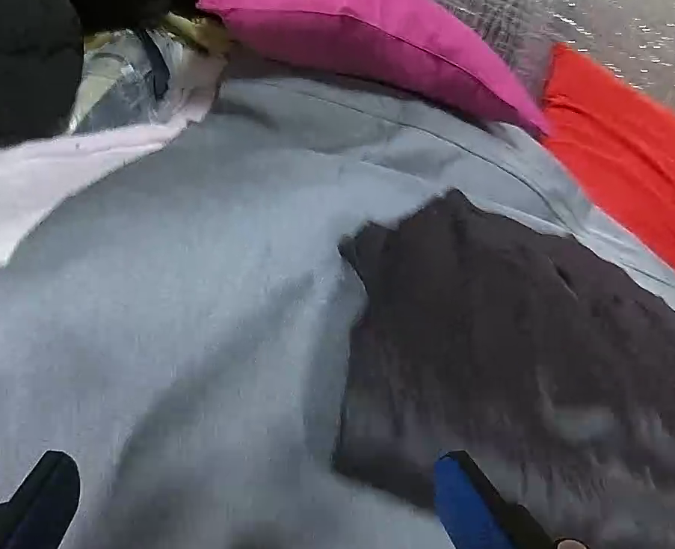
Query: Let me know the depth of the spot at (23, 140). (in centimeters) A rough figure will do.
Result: 32
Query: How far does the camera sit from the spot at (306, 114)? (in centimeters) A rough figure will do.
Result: 48
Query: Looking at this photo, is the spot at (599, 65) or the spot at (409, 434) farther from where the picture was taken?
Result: spot at (599, 65)
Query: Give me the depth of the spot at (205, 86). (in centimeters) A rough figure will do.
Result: 48
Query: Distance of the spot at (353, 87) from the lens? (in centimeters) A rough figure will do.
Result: 49
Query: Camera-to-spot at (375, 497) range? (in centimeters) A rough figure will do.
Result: 17
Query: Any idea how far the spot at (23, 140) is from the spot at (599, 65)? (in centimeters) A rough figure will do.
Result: 98
